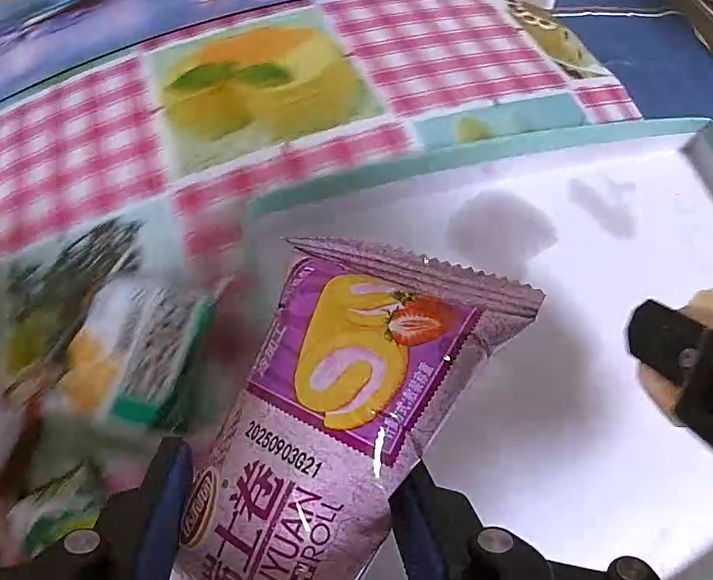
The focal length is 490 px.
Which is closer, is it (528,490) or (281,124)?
(528,490)

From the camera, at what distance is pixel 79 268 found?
21.4cm

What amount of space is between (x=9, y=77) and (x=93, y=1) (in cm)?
7.8

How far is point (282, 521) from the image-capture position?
0.277 feet

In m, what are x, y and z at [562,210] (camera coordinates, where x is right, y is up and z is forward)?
(0.114, 0.044, 0.249)

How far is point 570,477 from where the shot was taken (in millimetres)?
192

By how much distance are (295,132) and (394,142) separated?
54 millimetres

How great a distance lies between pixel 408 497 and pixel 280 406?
0.032m

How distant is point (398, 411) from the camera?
0.295 feet

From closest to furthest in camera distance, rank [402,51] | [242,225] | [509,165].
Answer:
1. [242,225]
2. [509,165]
3. [402,51]

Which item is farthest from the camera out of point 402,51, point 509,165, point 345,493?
point 402,51

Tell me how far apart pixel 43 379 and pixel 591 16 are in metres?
0.487

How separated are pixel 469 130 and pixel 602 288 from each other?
115mm

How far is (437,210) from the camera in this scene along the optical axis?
0.783 ft

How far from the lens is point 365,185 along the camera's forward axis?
0.788 ft

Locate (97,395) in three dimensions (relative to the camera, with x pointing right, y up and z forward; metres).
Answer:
(-0.099, -0.040, 0.166)

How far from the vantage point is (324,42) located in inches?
11.45

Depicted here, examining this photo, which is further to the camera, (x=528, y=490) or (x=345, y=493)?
(x=528, y=490)

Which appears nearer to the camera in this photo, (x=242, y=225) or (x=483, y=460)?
(x=483, y=460)

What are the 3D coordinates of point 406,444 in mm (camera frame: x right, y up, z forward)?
(10, -29, 89)

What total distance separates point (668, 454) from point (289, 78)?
29.5 cm

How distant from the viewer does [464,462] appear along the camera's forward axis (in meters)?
0.191

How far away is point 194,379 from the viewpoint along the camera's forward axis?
0.183 metres
